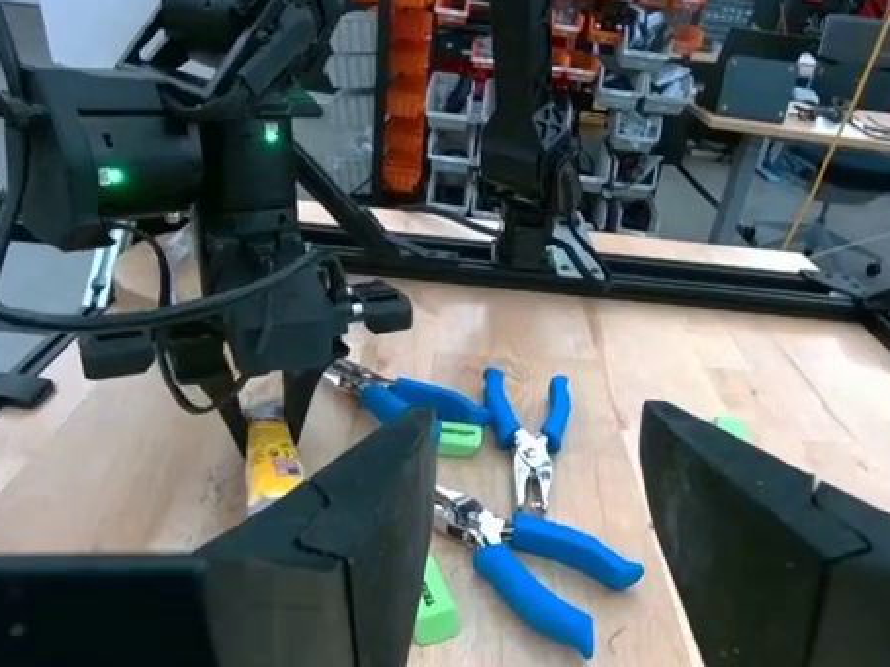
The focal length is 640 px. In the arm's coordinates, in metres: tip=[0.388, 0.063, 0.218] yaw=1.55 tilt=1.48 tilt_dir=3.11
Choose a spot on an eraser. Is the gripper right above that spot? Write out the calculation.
Eraser: at (437, 626)
Where the gripper would land: below the image
Offset right in the image ≈ -0.014 m
Offset up in the image ≈ 0.121 m
Image right, in the arm's axes = (cos(yaw), sin(yaw)) = (cos(1.55), sin(1.55)) = (0.021, 1.000)
Image up, in the arm's axes = (-sin(yaw), cos(yaw)) = (-1.000, 0.021)
Move = offset right × image right + offset up × image up = -0.014 × (0.021, 1.000) + 0.121 × (-1.000, 0.021) = (-0.121, -0.011) m
New position = tip + move = (0.388, 0.063) + (-0.121, -0.011) = (0.267, 0.052) m
Length of the move = √((-0.121)² + (-0.011)²) = 0.121 m
Lined up (within 0.02 m)? 0.121 ≥ 0.02, so no
